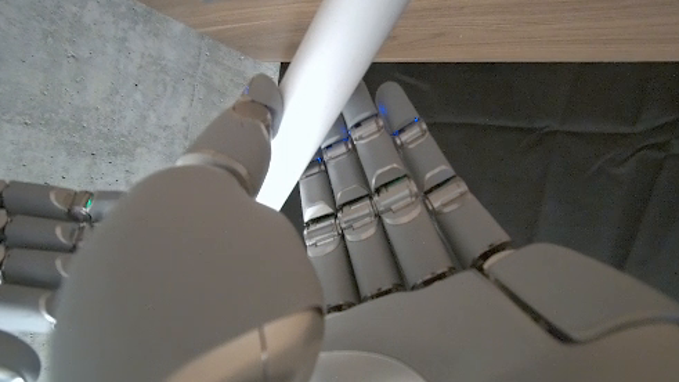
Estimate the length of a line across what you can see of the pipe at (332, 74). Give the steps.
Actual size ≈ 2.3 cm
Opposite edges: (296, 52), (354, 88)
Size in pixels = √((354 - 296)² + (88 - 52)²) = 68 px
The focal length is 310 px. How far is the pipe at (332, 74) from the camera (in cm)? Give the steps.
Distance from the camera = focal length · actual size / size in pixels = 310 · 2.3 / 68 = 10.5 cm
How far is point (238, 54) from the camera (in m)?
0.81
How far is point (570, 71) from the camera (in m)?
0.40
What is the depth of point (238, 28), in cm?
62.3
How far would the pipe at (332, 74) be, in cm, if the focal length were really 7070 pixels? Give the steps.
Distance from the camera = focal length · actual size / size in pixels = 7070 · 2.3 / 68 = 239.1 cm
